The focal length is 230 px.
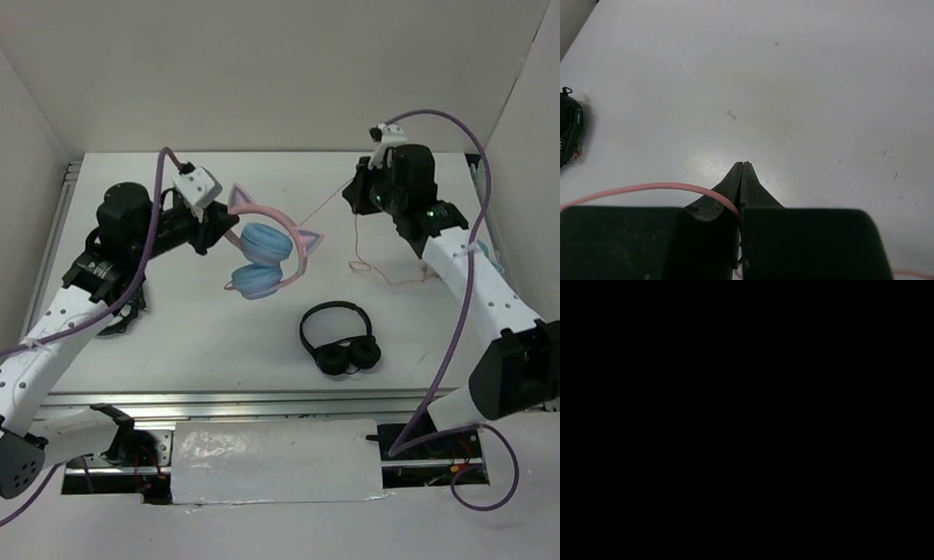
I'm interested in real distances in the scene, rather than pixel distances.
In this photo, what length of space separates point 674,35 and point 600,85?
22.1 cm

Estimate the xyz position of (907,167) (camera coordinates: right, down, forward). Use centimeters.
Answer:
(22.5, 4.2, 32.8)

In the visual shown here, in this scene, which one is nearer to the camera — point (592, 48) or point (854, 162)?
point (854, 162)

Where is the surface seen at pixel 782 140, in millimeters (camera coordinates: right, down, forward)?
(51, 3, 390)

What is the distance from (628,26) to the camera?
590 mm

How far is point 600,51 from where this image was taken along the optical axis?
1.939ft

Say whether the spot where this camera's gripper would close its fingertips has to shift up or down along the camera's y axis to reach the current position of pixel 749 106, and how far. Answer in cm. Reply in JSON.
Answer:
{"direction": "up", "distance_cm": 7.7}

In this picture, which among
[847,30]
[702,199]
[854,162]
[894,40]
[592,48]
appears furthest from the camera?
[592,48]

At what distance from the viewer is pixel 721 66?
1.548 feet

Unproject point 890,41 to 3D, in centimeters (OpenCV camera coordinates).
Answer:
(23.9, -16.8, 39.2)

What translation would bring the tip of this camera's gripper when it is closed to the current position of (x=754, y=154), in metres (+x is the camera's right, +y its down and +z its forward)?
(0.009, 0.008, 0.247)

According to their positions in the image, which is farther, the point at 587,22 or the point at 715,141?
the point at 587,22

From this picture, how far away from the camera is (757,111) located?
41.9 cm

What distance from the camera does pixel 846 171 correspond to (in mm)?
349

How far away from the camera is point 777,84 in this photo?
424 millimetres

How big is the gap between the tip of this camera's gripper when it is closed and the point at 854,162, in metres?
0.259

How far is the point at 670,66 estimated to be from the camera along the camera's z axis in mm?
508

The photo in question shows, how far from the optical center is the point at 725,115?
1.424ft

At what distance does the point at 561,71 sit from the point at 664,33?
316 mm

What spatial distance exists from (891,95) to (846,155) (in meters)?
0.123

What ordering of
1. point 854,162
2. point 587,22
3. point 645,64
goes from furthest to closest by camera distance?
point 587,22, point 645,64, point 854,162

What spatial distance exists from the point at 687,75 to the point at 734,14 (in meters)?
0.174

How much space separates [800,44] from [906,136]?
0.246 metres

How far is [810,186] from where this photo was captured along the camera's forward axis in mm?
356

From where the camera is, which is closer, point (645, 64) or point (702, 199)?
point (702, 199)

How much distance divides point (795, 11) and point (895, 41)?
0.198 metres

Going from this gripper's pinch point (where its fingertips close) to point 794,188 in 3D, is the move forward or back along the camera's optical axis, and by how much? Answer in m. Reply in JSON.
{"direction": "forward", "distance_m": 0.213}
